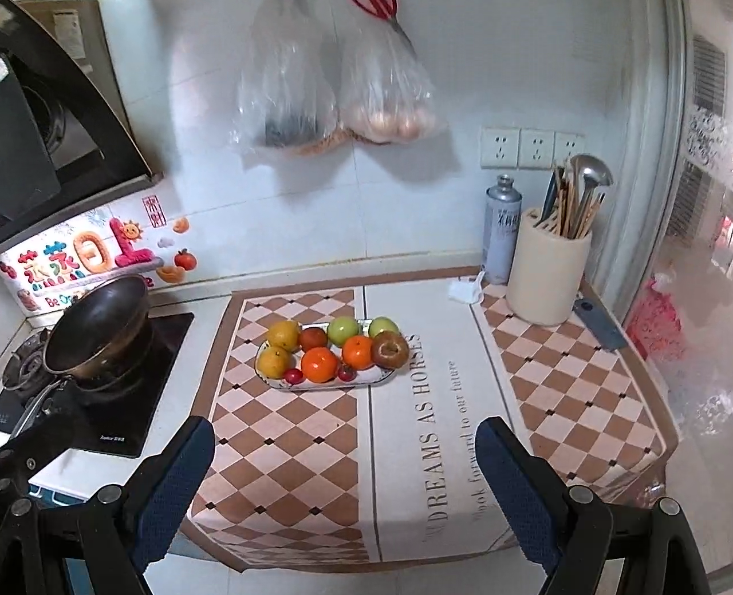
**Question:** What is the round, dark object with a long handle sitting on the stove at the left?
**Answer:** A black wok or frying pan.

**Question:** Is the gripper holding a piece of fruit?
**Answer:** No, the gripper's jaws are open and empty.

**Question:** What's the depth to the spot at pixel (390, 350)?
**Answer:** 56.7 cm.

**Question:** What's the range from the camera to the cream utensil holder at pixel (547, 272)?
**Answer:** 60.7 cm.

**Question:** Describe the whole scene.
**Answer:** This is a kitchen with a table covered by a brown and white checkered cloth, with assorted items on it. A stove and range hood are on the left, and plastic bags hang on the pale wall above the table. Two dark gripper arms reach in from the bottom of the view.

